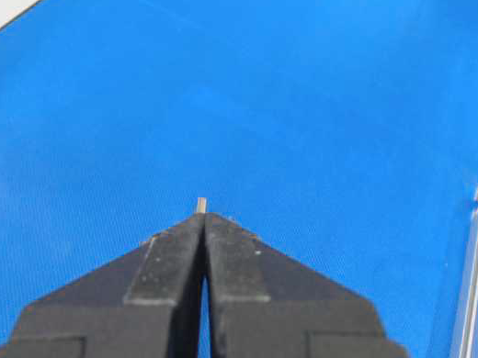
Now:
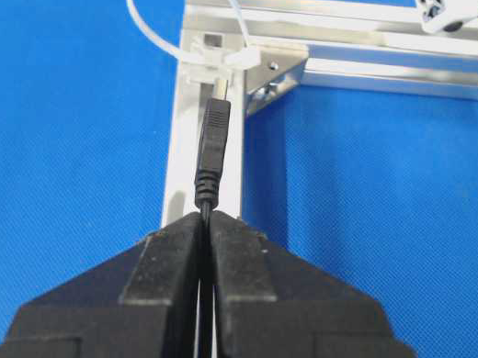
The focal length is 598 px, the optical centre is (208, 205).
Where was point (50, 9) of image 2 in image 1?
[370, 131]
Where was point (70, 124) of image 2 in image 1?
[379, 233]
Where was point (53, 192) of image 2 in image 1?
[361, 286]
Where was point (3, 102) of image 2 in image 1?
[326, 193]
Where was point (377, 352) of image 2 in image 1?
on the gripper
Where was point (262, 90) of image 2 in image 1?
out of view
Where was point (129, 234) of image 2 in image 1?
[422, 349]
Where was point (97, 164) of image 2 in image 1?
[399, 276]
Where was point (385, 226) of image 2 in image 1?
out of view
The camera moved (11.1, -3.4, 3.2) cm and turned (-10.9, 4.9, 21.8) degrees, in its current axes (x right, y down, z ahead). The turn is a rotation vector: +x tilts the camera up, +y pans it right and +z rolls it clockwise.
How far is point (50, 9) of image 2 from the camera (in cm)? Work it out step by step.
Match in image 1: (370, 131)
Lens distortion: small
Without the rotation = (370, 131) rotated by (10.9, -4.9, -21.8) degrees = (262, -32)
Parallax in x = 262 − 50 = 212 px
Pixels from centre = 262 − 208 = 54 px
Depth = (focal length × move right − pixels from centre × move ahead) / parallax = (598 × 11.1 − 54 × 3.2) / 212 = (6637.8 − 172.8) / 212 = 6465 / 212 = 30.5 cm
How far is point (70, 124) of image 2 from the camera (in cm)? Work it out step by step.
Match in image 1: (379, 233)
Lens distortion: small
Without the rotation = (379, 233) rotated by (10.9, -4.9, -21.8) degrees = (305, 66)
Parallax in x = 305 − 70 = 235 px
Pixels from centre = 305 − 208 = 97 px
Depth = (focal length × move right − pixels from centre × move ahead) / parallax = (598 × 11.1 − 97 × 3.2) / 235 = (6637.8 − 310.4) / 235 = 6327.4 / 235 = 26.9 cm
